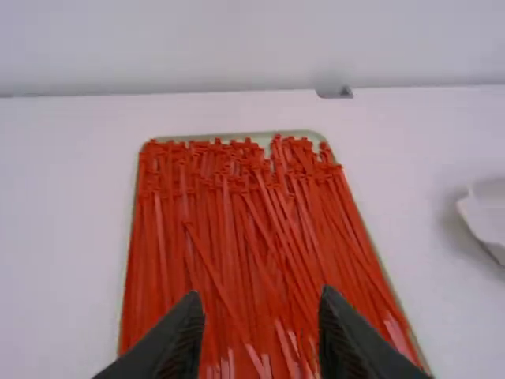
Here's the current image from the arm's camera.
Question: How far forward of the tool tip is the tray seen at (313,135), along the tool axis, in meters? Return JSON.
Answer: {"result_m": 0.377}

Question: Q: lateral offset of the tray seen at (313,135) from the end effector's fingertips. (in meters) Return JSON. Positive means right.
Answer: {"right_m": 0.080}

